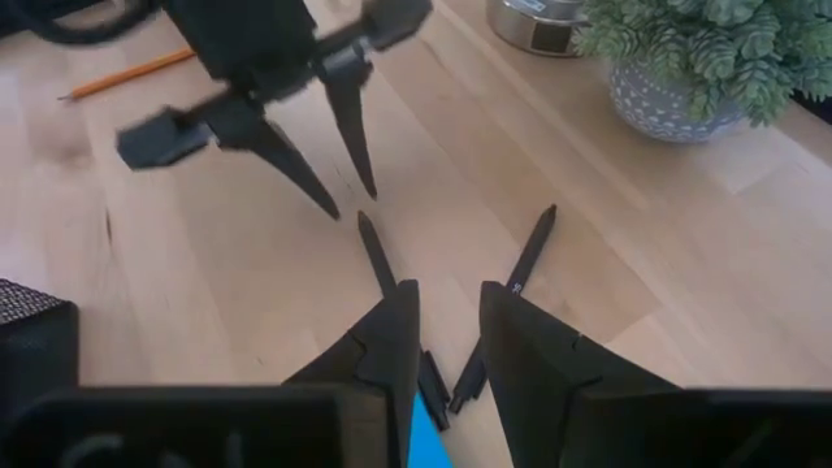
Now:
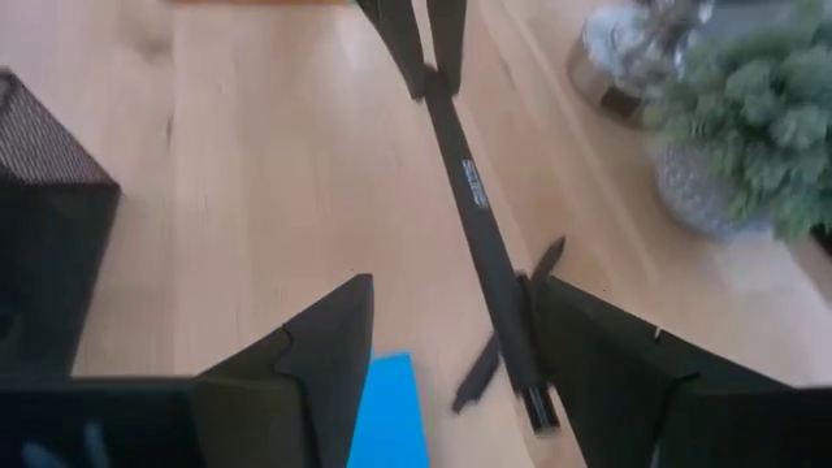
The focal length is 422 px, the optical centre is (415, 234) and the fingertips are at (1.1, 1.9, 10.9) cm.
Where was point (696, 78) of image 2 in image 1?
out of view
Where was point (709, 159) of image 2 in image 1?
[655, 67]
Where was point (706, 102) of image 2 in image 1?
[630, 7]
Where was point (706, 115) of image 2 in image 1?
[635, 21]
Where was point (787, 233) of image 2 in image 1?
[763, 115]
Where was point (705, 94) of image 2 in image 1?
[626, 1]
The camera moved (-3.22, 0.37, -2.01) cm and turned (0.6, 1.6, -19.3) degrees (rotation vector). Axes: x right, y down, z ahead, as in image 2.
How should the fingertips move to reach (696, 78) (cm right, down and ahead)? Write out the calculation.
Same point in image 1: out of view, so can't triangulate
Estimated depth ≈ 26.9 cm
Right of the camera ≈ 18.1 cm
Down from the camera ≈ -10.1 cm
Offset = (right, down, depth) - fingertips = (18.1, -10.1, 26.9) - (1.1, 1.9, 10.9) = (17.0, -12.0, 16.0) cm
Between the fingers? no
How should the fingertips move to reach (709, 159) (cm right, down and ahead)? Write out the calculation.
Same point in image 1: (655, 67)
Lens distortion: small
With the camera's turn undone = (655, 67) rotated by (-0.6, -1.6, 19.3) degrees = (679, 160)
Parallax in x = 679 - 709 = -30 px
Pixels from centre = 679 - 415 = 264 px
Depth = (focal length * move right - pixels from centre * move ahead) / parallax = (422 * (-3.22) - 264 * (-2.01)) / (-30) = (-1358.84 - (-530.64)) / (-30) = -828.2 / (-30) = 27.6 cm
Right of the camera ≈ 19.5 cm
Down from the camera ≈ -5.0 cm
Offset = (right, down, depth) - fingertips = (19.5, -5.0, 27.6) - (1.1, 1.9, 10.9) = (18.4, -6.9, 16.7) cm
Between the fingers? no
